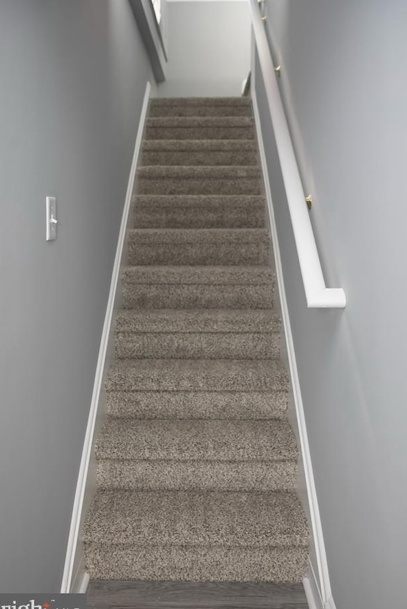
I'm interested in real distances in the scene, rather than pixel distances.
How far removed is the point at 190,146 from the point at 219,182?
0.50 metres

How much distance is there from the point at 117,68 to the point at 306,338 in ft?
5.85

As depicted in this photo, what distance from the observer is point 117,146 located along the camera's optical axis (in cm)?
278

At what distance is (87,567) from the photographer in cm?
192

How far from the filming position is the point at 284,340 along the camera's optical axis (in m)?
2.43

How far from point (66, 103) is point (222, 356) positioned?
4.40 ft

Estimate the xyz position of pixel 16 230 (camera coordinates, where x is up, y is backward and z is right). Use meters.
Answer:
(0.18, -1.28, -0.46)

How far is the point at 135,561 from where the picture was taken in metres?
1.91

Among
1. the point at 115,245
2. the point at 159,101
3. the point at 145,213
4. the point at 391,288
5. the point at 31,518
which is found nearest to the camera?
the point at 391,288

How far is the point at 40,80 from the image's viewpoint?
144 centimetres

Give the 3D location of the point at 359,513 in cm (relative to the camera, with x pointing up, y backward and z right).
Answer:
(-54, -135, 41)

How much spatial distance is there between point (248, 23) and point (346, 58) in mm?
4430

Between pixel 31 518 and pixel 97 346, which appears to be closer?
pixel 31 518

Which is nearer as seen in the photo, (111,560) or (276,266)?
(111,560)

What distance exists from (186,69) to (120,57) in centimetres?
268

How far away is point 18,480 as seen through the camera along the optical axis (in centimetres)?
132

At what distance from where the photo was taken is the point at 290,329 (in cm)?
235

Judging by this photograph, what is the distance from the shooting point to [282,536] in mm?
1879

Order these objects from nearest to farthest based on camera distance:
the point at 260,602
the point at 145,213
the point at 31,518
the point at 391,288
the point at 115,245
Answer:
the point at 391,288
the point at 31,518
the point at 260,602
the point at 115,245
the point at 145,213

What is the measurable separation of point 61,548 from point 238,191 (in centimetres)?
241

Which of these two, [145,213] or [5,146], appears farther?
[145,213]

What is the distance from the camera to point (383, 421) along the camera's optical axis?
3.88ft

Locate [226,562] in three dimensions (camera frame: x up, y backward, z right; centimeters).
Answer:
(-94, -190, 8)
